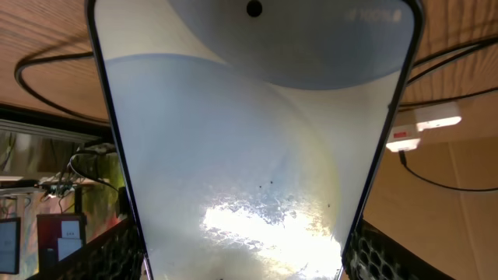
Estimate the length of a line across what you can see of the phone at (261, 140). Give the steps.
Physical size: about 7.5 cm
Opposite edges: (115, 140), (385, 140)
Apparent size = 385 - 115 = 270 px
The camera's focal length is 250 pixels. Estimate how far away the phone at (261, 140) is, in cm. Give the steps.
Depth = focal length * physical size / apparent size = 250 * 7.5 / 270 = 6.9 cm
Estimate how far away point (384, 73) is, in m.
0.061
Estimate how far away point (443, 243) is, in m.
0.666
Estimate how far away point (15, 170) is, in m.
1.155
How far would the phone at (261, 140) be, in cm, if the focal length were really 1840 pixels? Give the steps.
Depth = focal length * physical size / apparent size = 1840 * 7.5 / 270 = 51.1 cm
